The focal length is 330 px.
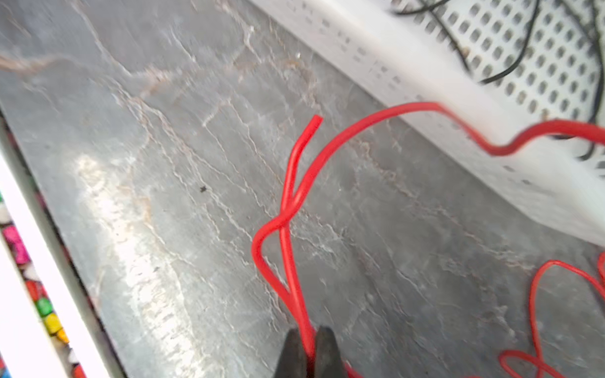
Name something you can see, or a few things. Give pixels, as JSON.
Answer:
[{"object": "red cable", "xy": [572, 125]}]

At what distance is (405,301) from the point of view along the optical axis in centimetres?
20.3

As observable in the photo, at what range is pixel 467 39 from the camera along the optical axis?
21.8 centimetres

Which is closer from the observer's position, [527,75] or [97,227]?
[97,227]

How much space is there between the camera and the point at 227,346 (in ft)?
0.62

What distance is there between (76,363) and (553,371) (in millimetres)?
274

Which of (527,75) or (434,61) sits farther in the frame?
(527,75)

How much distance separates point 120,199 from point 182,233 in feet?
0.13

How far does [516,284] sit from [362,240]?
102 millimetres

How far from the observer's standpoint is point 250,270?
0.636 ft

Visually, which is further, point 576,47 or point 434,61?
point 576,47

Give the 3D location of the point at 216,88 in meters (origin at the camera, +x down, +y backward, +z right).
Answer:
(-0.058, -0.201, -0.053)

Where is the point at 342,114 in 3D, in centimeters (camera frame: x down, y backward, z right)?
(-4.5, -20.9, 2.6)

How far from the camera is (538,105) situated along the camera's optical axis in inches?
8.63

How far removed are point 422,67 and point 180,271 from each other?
157mm

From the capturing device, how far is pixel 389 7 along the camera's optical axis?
0.21 m

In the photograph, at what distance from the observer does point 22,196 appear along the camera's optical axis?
0.610 feet

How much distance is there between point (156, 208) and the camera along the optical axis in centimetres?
19.1
